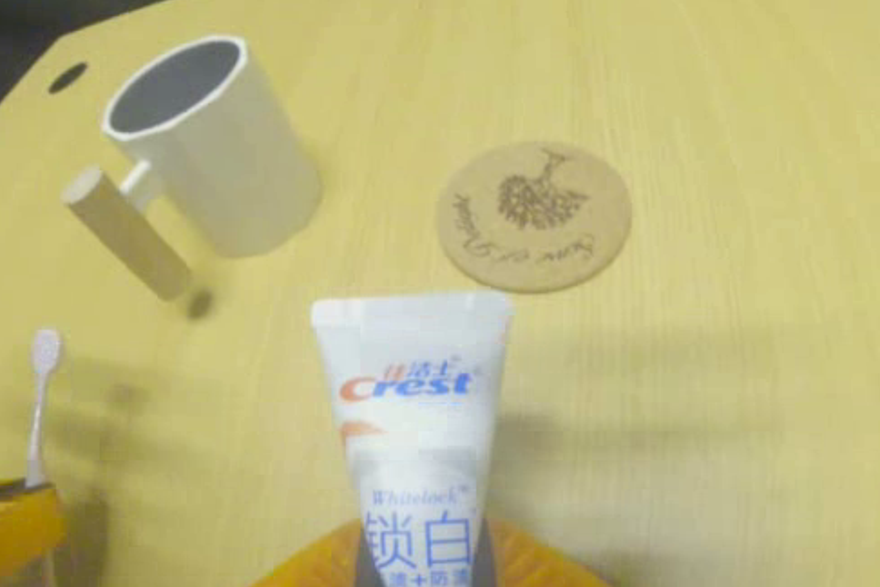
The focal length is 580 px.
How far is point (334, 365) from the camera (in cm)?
12.0
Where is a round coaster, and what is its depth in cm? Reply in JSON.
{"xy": [535, 202], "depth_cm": 25.6}
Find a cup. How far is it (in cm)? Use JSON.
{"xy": [196, 120], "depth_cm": 19.6}
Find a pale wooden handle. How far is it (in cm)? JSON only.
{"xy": [100, 205], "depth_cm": 18.1}
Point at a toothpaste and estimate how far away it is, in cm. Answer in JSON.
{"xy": [413, 346], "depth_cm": 11.9}
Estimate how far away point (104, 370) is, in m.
0.253
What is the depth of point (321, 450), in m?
0.207
